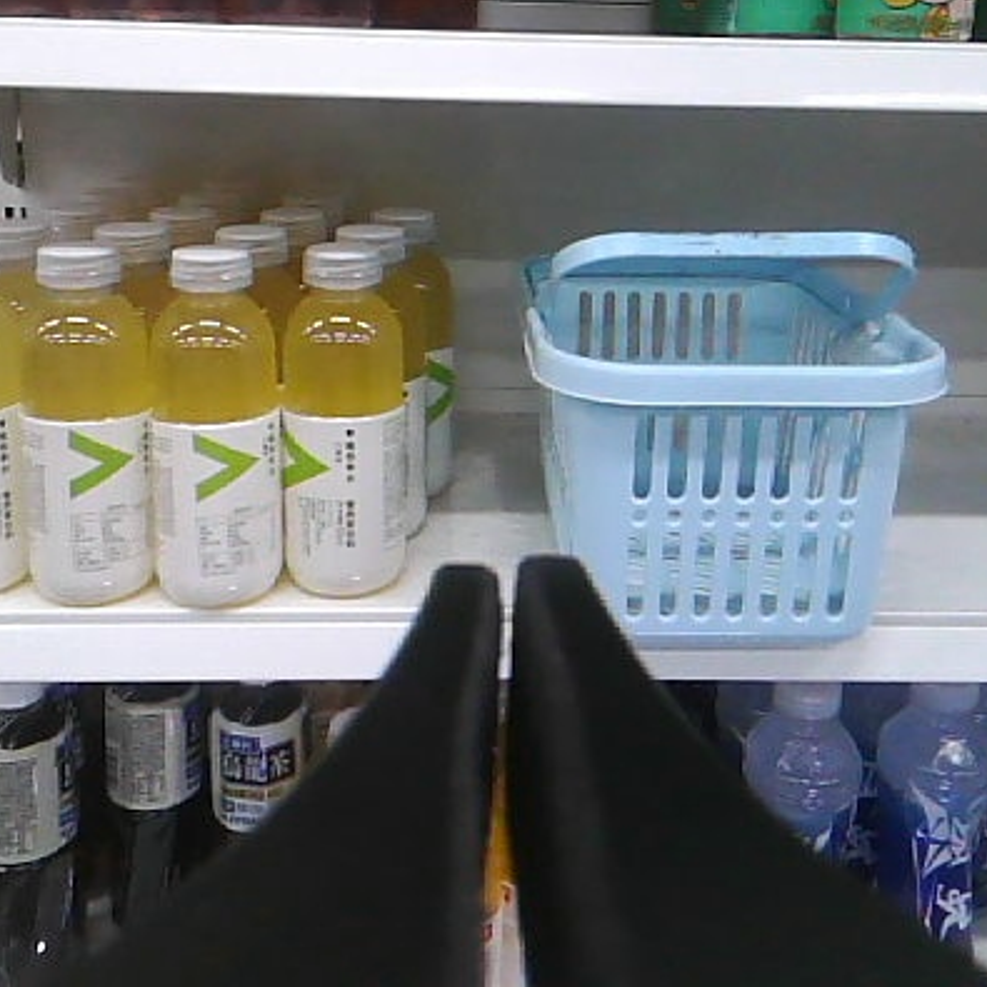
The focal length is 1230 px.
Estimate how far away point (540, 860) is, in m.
0.09
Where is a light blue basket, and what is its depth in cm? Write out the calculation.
Location: (730, 386)
Opposite edges: (735, 233), (735, 643)
Size in the image = 643 − 233 = 410 px
Physical size ≈ 20.2 cm
Distance from the camera = focal length × physical size / size in the image = 1230 × 20.2 / 410 = 60.6 cm
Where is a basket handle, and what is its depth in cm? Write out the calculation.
Location: (748, 251)
Opposite edges: (565, 249), (911, 281)
Size in the image = √((911 − 565)² + (281 − 249)²) = 347 px
Physical size ≈ 17.4 cm
Distance from the camera = focal length × physical size / size in the image = 1230 × 17.4 / 347 = 61.7 cm
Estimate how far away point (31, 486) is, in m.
0.62
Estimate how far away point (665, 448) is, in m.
0.57
